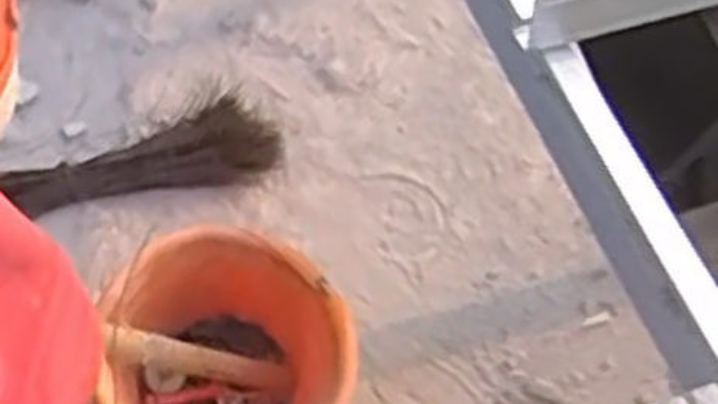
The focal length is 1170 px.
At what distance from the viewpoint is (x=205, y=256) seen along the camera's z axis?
3.958 feet

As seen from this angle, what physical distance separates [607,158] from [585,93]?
0.074 metres

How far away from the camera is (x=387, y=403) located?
1.287m

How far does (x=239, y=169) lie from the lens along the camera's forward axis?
4.285 feet

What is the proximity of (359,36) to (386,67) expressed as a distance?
54 millimetres

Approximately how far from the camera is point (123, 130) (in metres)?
1.361

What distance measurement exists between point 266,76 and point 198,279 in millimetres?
291

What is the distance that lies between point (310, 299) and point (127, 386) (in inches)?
7.65

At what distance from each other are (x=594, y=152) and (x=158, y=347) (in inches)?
17.54

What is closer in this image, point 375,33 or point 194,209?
point 194,209

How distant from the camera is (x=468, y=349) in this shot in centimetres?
130.7

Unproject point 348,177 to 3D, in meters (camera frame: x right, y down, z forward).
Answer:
(-0.013, -0.029, 1.372)

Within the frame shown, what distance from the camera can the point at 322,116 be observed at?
1396 mm

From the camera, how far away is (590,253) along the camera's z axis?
136.3cm

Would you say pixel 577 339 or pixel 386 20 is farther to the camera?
pixel 386 20

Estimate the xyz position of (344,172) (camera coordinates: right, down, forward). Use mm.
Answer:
(-18, -35, 1375)

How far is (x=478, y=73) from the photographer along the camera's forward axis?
142.5 cm

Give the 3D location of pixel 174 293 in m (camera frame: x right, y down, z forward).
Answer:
(-0.199, 0.098, 1.245)

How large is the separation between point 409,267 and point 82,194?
384 millimetres

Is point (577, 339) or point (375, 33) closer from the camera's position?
point (577, 339)

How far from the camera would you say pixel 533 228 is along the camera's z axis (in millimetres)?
1375
